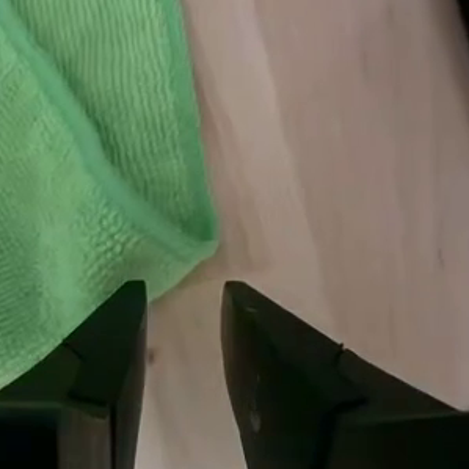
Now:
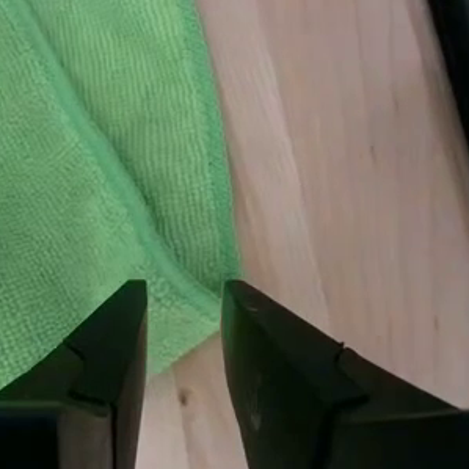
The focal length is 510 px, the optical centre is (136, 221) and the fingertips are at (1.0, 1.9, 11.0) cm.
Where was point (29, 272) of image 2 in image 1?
out of view
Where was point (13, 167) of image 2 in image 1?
out of view
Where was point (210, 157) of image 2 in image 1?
[172, 74]
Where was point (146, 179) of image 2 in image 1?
[98, 102]
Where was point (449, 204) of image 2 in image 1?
[453, 119]
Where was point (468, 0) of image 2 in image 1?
out of view
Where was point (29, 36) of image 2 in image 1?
out of view
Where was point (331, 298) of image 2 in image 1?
[319, 231]
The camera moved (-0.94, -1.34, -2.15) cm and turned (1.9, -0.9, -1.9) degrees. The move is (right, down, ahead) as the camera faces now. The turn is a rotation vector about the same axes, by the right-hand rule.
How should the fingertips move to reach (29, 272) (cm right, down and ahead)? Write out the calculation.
In image 1: out of view, so can't triangulate
Depth by eye ≈ 14.4 cm
Right of the camera = (x - centre x) × depth / focal length = (29 - 136) × 14.4 / 510 = -3.0 cm
Down from the camera = (y - centre y) × depth / focal length = (272 - 221) × 14.4 / 510 = 1.4 cm
From the fingertips = (right, down, depth) - fingertips = (-3.0, 1.4, 14.4) - (1.0, 1.9, 11.0) = (-4.0, -0.5, 3.4) cm
Between the fingers? no
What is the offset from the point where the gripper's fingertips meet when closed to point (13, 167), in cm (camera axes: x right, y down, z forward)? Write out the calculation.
In image 1: out of view, so can't triangulate
Depth by eye ≈ 15.2 cm
Right of the camera = (x - centre x) × depth / focal length = (13 - 136) × 15.2 / 510 = -3.7 cm
Down from the camera = (y - centre y) × depth / focal length = (167 - 221) × 15.2 / 510 = -1.6 cm
From the fingertips = (right, down, depth) - fingertips = (-3.7, -1.6, 15.2) - (1.0, 1.9, 11.0) = (-4.7, -3.5, 4.2) cm
Between the fingers? no
